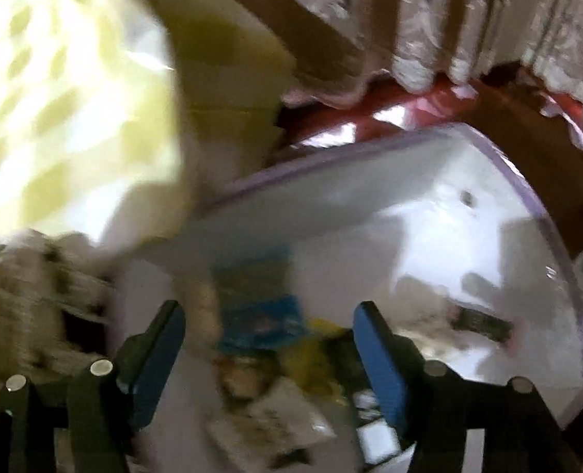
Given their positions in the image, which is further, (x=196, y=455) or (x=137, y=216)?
(x=196, y=455)

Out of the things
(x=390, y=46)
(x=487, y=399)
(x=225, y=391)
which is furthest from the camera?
(x=390, y=46)

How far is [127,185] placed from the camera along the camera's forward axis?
19.6cm

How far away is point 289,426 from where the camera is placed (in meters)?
0.222

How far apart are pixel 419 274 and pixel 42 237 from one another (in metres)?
0.320

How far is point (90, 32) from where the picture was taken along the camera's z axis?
222 mm

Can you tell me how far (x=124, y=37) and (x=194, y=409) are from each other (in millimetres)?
317

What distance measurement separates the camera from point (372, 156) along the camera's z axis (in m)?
0.227

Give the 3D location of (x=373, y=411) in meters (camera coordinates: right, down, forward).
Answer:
(0.070, 0.146, 0.230)

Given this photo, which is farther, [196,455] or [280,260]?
[280,260]

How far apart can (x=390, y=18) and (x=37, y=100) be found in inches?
33.14

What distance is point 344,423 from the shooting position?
9.57 inches

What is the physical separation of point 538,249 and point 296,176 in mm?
205

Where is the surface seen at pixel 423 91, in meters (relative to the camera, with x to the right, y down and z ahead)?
(0.435, -0.464, 0.892)

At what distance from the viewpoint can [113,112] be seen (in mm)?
225

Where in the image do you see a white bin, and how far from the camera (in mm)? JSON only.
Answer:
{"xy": [446, 234], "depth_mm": 307}

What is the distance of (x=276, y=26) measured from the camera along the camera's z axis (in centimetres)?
63.7

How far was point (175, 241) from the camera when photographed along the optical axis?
0.774 feet
